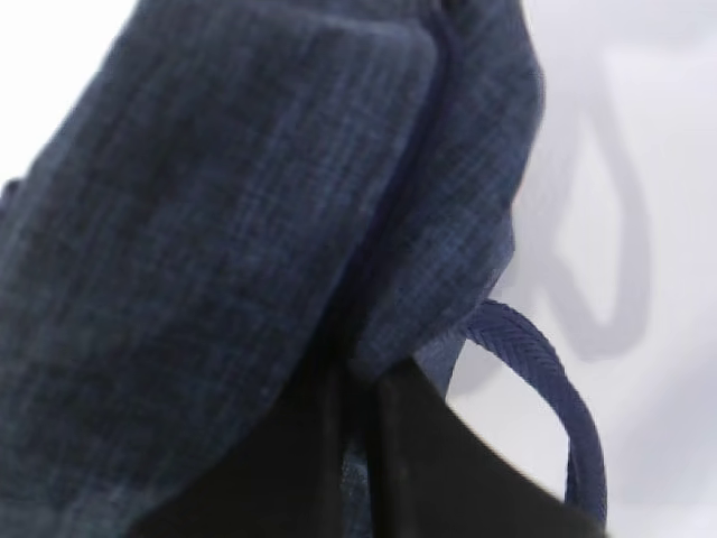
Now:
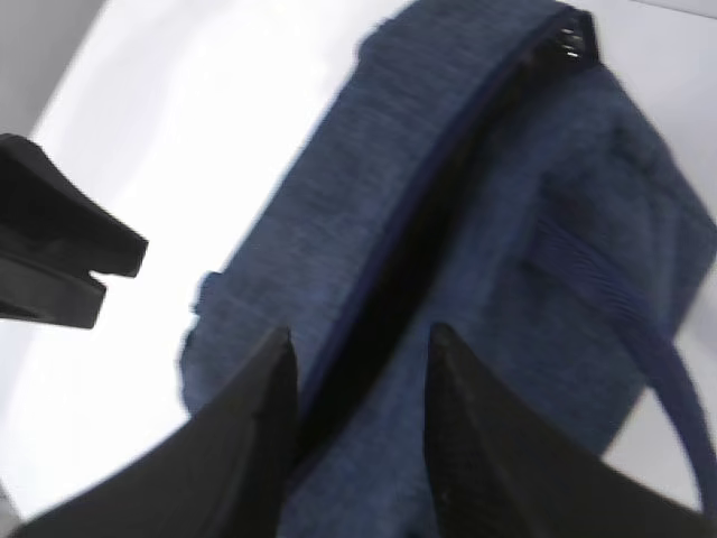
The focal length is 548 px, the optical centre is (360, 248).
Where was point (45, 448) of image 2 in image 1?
out of view
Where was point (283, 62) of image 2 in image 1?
out of view
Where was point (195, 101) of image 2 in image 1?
out of view
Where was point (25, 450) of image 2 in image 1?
out of view
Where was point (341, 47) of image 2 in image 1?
out of view
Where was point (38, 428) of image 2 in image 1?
out of view
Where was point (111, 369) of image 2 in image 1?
out of view
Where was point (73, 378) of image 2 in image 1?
out of view
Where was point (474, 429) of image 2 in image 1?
on the gripper
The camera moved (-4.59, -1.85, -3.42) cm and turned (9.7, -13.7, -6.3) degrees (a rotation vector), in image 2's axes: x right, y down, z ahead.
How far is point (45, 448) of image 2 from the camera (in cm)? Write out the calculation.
Same point in image 1: out of view, so can't triangulate
Depth by eye: about 51.6 cm
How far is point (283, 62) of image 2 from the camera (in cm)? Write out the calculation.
Same point in image 1: out of view, so can't triangulate
Depth by eye: about 47.5 cm
